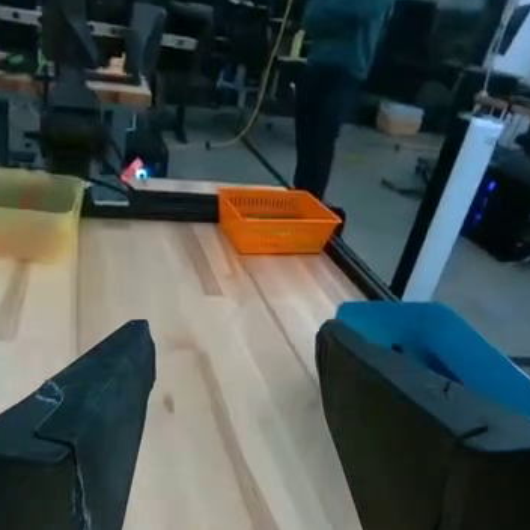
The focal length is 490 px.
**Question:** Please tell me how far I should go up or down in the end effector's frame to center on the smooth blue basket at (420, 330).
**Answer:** 18.2 cm down

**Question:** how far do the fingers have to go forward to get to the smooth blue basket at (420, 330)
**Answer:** about 33.9 cm

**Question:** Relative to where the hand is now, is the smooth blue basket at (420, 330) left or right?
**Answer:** right

